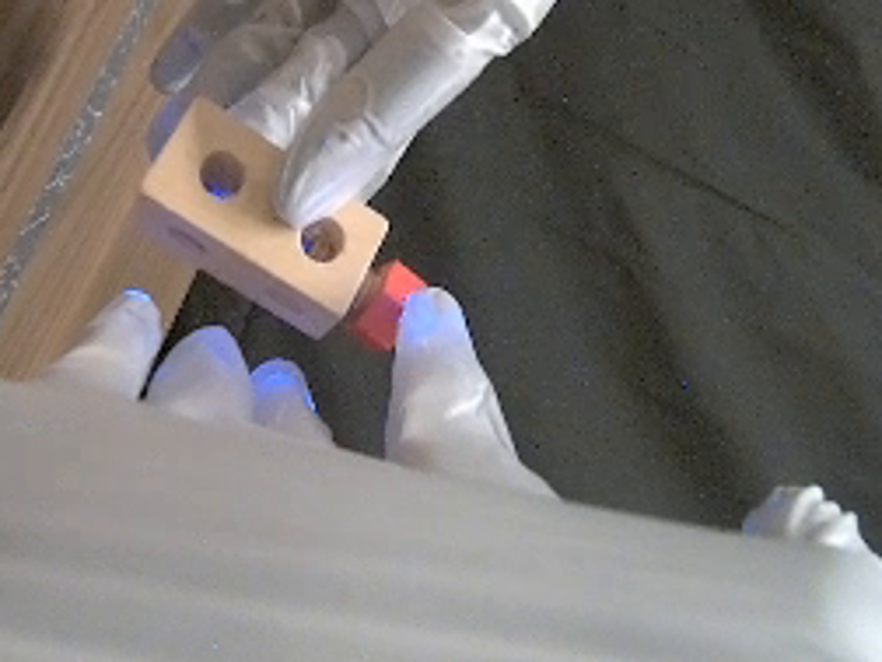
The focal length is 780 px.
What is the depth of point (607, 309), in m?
0.656
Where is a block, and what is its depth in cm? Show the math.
Position in the image: (267, 215)
Endpoints: (158, 157), (358, 287)
Size in the image = √((358 - 158)² + (287 - 157)²) = 239 px
Actual size ≈ 6.1 cm
Depth = focal length × actual size / size in the image = 780 × 6.1 / 239 = 19.9 cm
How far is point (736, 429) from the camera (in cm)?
64.4
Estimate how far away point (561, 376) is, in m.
0.645
